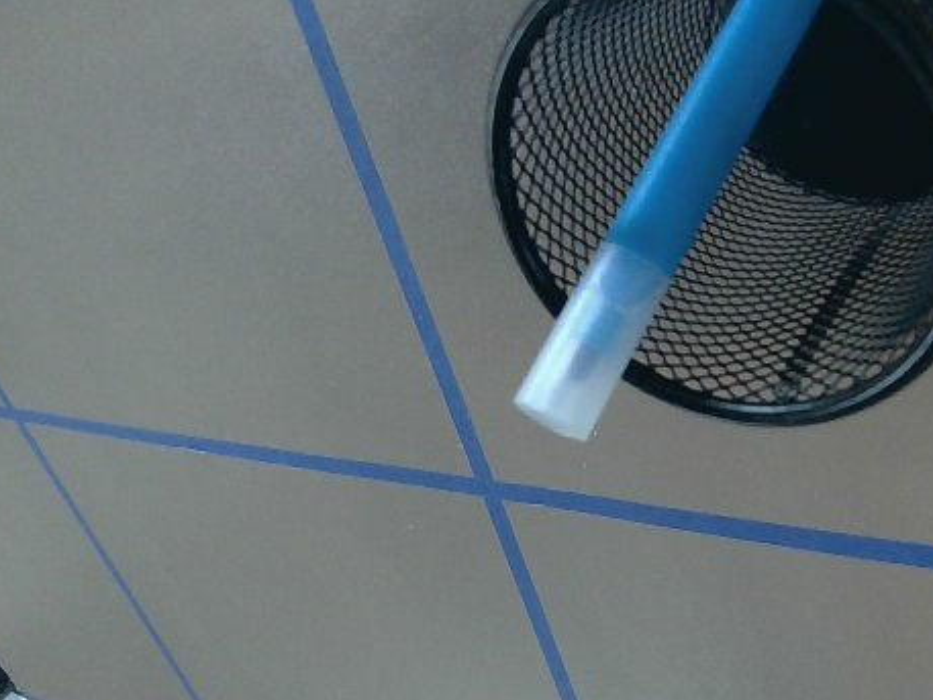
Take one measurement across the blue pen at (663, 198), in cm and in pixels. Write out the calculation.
Real size: about 1.5 cm
Edges: (635, 183), (703, 219)
Size in the image = sqrt((703 - 635)^2 + (219 - 183)^2) = 77 px
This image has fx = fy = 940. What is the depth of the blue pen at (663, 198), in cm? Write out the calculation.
Depth = focal length * real size / size in the image = 940 * 1.5 / 77 = 18.3 cm
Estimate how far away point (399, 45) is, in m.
0.30
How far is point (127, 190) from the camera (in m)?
0.42
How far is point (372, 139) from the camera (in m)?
0.33
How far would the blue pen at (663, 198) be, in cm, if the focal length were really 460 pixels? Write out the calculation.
Depth = focal length * real size / size in the image = 460 * 1.5 / 77 = 9.0 cm
